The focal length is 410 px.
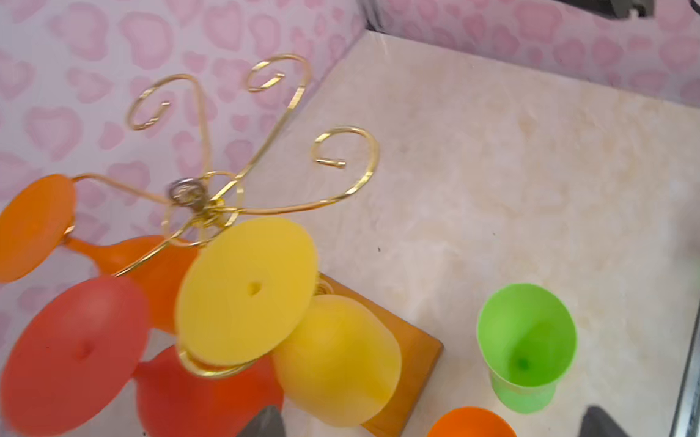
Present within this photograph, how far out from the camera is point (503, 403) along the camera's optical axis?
0.458 meters

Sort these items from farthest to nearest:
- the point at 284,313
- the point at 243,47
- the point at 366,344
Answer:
1. the point at 243,47
2. the point at 366,344
3. the point at 284,313

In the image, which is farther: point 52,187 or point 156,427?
point 52,187

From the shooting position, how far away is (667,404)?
39.6 centimetres

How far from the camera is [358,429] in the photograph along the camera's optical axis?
506 millimetres

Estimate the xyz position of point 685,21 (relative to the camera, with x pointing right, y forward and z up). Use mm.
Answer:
(499, 517, 275)

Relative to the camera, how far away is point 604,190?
20.81 inches

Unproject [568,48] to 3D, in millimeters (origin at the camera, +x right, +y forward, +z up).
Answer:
(397, 674, 290)

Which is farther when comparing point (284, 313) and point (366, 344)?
point (366, 344)

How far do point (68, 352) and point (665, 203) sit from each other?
627 mm

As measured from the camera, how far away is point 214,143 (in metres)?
0.758

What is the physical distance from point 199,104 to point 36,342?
503 millimetres

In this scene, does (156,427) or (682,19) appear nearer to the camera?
(156,427)

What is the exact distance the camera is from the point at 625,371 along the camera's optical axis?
1.393ft

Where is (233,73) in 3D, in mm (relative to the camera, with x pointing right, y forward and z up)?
(-189, 738, 233)

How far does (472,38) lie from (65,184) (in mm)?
725

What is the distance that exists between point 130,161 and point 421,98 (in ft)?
1.536

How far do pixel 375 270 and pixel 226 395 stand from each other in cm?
30.6

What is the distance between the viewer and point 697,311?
42.1 centimetres

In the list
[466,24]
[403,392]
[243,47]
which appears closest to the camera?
[403,392]

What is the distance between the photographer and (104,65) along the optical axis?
60.1 cm

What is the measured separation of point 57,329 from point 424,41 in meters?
0.835

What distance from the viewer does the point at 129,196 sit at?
0.689m
